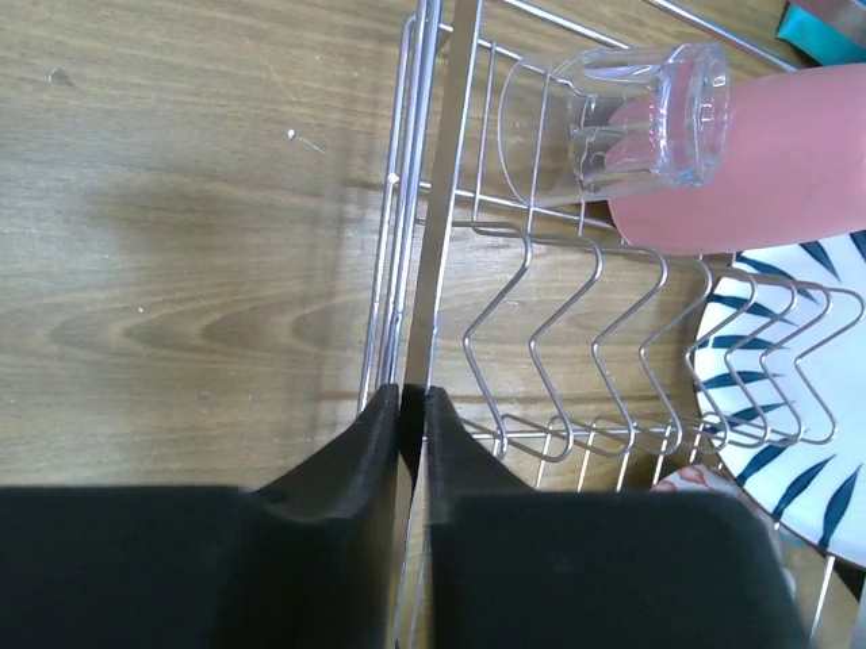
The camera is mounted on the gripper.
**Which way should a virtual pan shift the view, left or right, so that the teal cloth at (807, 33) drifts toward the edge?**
left

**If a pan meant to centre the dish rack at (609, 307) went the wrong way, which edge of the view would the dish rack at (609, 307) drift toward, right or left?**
right

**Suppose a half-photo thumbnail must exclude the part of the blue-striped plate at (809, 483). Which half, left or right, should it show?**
left

